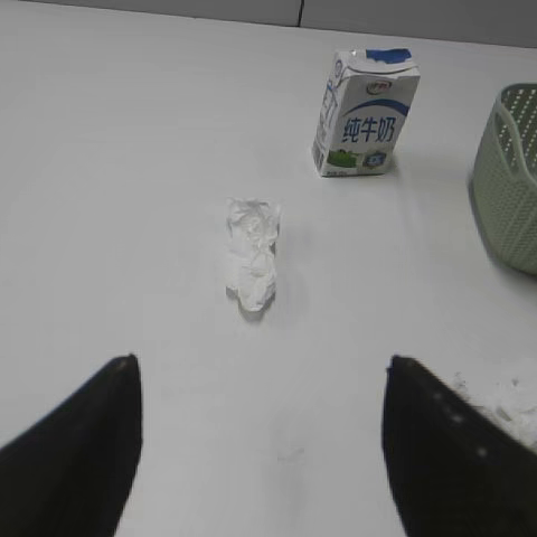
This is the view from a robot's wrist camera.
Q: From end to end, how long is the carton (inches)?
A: About 4.3 in.
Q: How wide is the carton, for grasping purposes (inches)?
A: About 2.8 in.
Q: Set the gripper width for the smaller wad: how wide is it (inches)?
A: About 1.4 in.
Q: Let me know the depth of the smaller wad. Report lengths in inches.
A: About 16.2 in.
